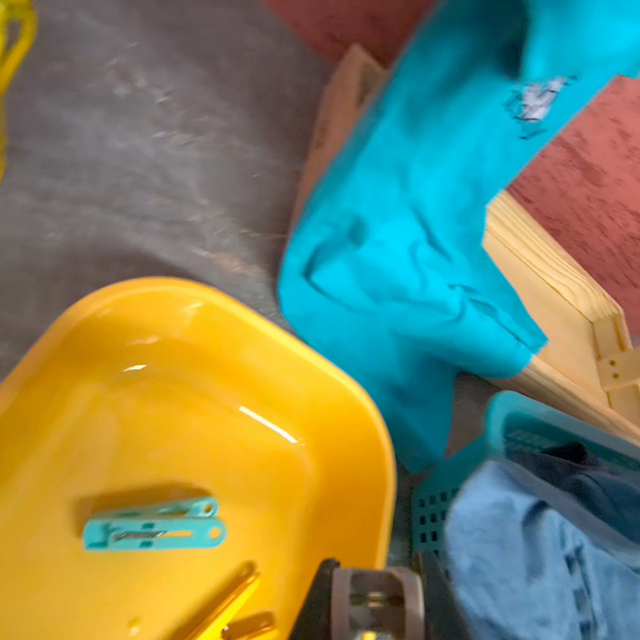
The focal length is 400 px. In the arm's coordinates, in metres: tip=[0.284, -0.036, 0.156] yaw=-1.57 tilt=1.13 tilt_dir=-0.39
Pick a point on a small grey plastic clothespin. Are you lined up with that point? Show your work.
Small grey plastic clothespin: at (377, 605)
Where the gripper would land if lowered vertically: (191, 585)
Error right in the image ≈ -0.013 m, after correcting for the viewing angle (in raw pixels, the point is right of the landing spot)
Error up in the image ≈ -0.005 m
Image right, in the arm's axes = (cos(yaw), sin(yaw)) = (cos(-1.57), sin(-1.57)) = (0.001, -1.000)
Image up, in the arm's axes = (-sin(yaw), cos(yaw)) = (1.000, 0.001)
Move = error right * image right + error up * image up = -0.013 * (0.001, -1.000) + (-0.005) * (1.000, 0.001) = (-0.005, 0.013) m
Target = tip + move = (0.284, -0.036) + (-0.005, 0.013) = (0.279, -0.023) m
Length of the move = sqrt((-0.005)^2 + 0.013^2) = 0.014 m
Lined up (within 0.02 m)? 0.014 < 0.02, so yes
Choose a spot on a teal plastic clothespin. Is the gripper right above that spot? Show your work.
Teal plastic clothespin: at (153, 529)
Where the gripper would land if lowered vertically: (191, 585)
Error right in the image ≈ -0.026 m
Error up in the image ≈ 0.020 m
Image right, in the arm's axes = (cos(yaw), sin(yaw)) = (cos(-1.57), sin(-1.57)) = (0.001, -1.000)
Image up, in the arm's axes = (-sin(yaw), cos(yaw)) = (1.000, 0.001)
Move = error right * image right + error up * image up = -0.026 * (0.001, -1.000) + 0.020 * (1.000, 0.001) = (0.020, 0.026) m
Target = tip + move = (0.284, -0.036) + (0.020, 0.026) = (0.304, -0.010) m
Length of the move = sqrt(0.020^2 + 0.026^2) = 0.033 m
Lined up (within 0.02 m)? 0.033 >= 0.02, so no
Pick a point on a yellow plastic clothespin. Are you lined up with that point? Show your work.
Yellow plastic clothespin: at (213, 637)
Where the gripper would land if lowered vertically: (191, 585)
Error right in the image ≈ 0.011 m
Error up in the image ≈ -0.019 m
Image right, in the arm's axes = (cos(yaw), sin(yaw)) = (cos(-1.57), sin(-1.57)) = (0.001, -1.000)
Image up, in the arm's axes = (-sin(yaw), cos(yaw)) = (1.000, 0.001)
Move = error right * image right + error up * image up = 0.011 * (0.001, -1.000) + (-0.019) * (1.000, 0.001) = (-0.019, -0.011) m
Target = tip + move = (0.284, -0.036) + (-0.019, -0.011) = (0.265, -0.047) m
Length of the move = sqrt((-0.019)^2 + (-0.011)^2) = 0.022 m
Lined up (within 0.02 m)? 0.022 >= 0.02, so no
